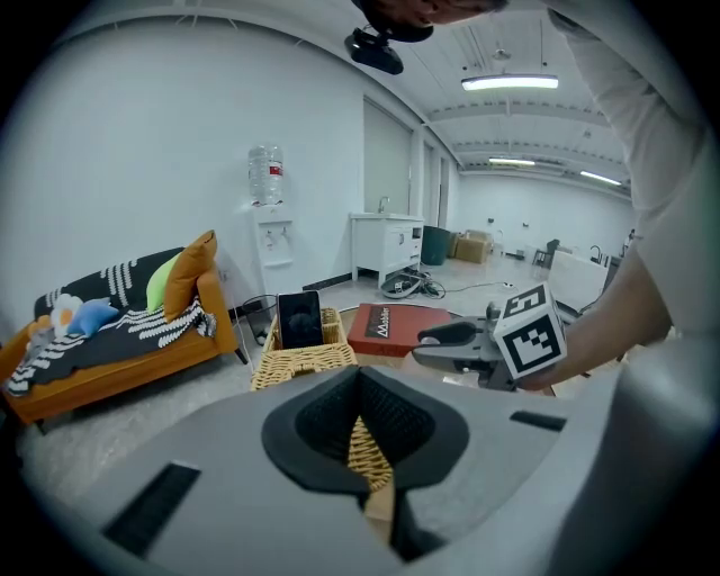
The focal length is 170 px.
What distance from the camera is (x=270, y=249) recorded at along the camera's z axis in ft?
3.667

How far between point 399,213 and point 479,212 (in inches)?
169.62

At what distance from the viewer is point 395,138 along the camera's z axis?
2.436 metres

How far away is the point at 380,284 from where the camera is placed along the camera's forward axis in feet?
6.305

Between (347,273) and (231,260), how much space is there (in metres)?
1.335

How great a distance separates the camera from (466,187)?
516.3 centimetres

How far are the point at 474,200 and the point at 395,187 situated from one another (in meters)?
4.466

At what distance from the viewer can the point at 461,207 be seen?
545.7 centimetres

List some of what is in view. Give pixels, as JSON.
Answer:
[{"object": "orange sofa", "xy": [137, 376]}, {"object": "water dispenser", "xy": [268, 241]}]

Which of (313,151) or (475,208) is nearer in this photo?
(313,151)

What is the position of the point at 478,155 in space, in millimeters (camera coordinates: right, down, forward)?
(3941, -4317, 4078)

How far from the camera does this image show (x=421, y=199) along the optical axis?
3308mm

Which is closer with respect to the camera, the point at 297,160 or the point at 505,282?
the point at 297,160

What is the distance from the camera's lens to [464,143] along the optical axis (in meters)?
3.565

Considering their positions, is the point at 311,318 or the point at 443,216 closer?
the point at 311,318

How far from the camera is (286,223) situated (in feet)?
3.731

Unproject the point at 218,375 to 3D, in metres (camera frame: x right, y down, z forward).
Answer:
(-0.821, 0.523, 0.751)

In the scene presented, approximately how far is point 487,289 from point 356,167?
7.395 ft
